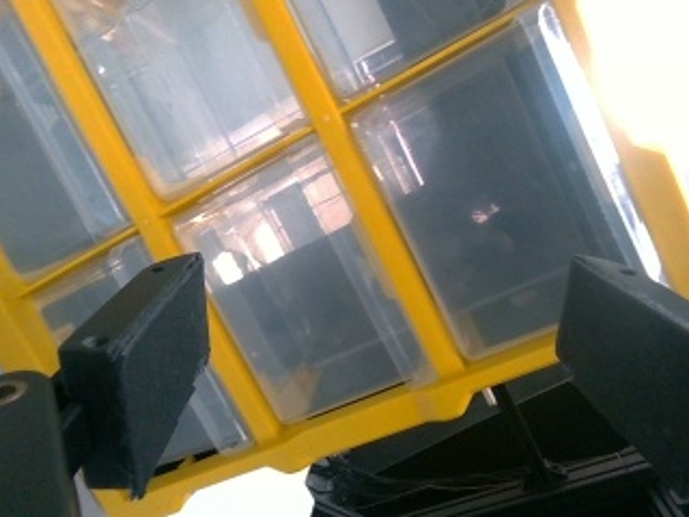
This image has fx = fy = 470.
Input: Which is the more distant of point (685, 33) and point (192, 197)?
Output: point (685, 33)
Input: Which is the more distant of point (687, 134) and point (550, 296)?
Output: point (687, 134)
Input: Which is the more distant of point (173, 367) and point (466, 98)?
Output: point (466, 98)
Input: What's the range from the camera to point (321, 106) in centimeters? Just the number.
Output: 18.6
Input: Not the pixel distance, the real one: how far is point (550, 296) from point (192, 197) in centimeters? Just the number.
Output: 15.7
